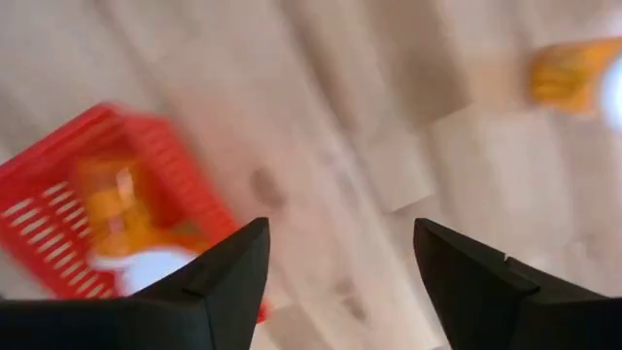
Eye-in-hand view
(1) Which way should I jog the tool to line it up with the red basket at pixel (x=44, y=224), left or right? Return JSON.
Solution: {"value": "left"}
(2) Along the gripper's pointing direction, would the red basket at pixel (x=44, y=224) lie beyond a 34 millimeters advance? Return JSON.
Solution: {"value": true}
